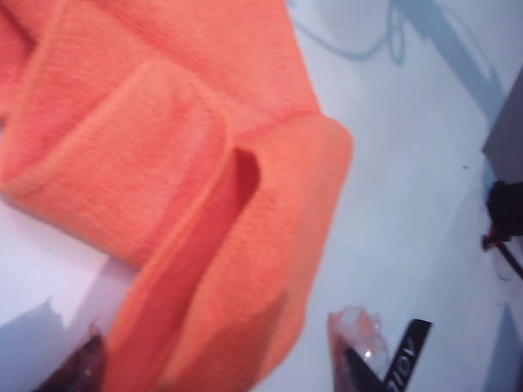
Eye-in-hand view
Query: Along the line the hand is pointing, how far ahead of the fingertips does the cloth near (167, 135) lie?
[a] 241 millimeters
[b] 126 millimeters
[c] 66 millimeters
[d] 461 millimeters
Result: c
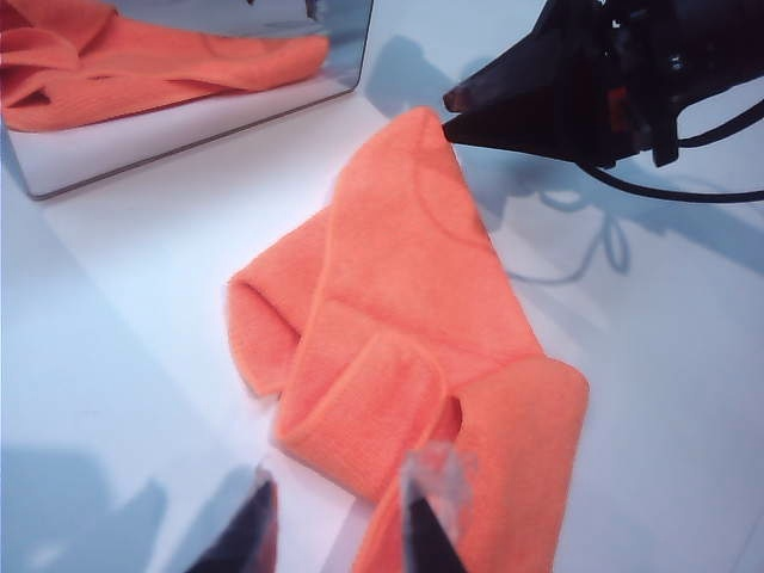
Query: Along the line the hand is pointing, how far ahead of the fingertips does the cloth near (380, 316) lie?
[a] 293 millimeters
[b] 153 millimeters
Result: b
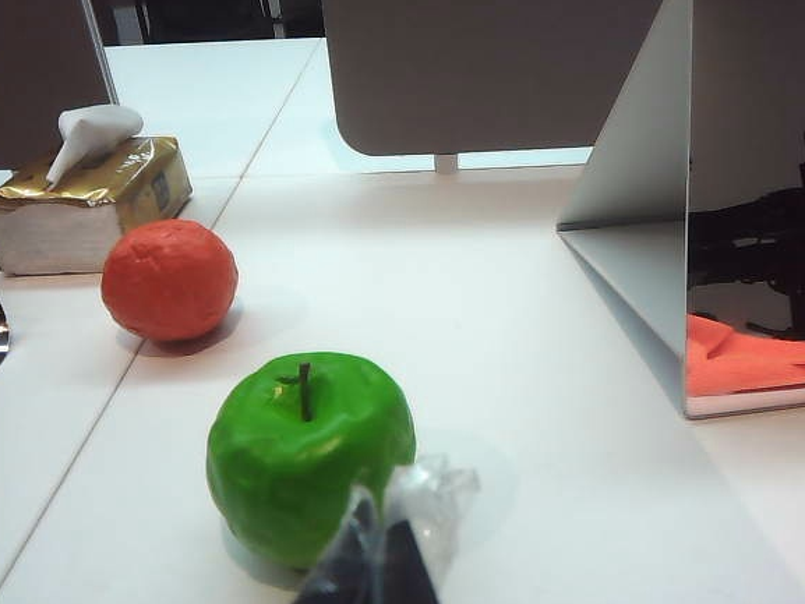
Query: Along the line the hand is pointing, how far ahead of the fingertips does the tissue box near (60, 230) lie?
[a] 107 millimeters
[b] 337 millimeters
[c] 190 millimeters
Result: b
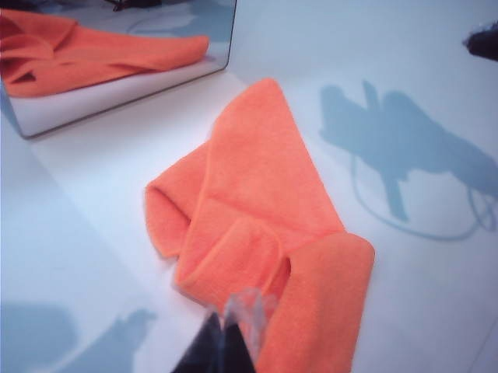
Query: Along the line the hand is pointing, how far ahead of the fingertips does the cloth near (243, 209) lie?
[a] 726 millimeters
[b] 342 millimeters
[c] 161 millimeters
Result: c
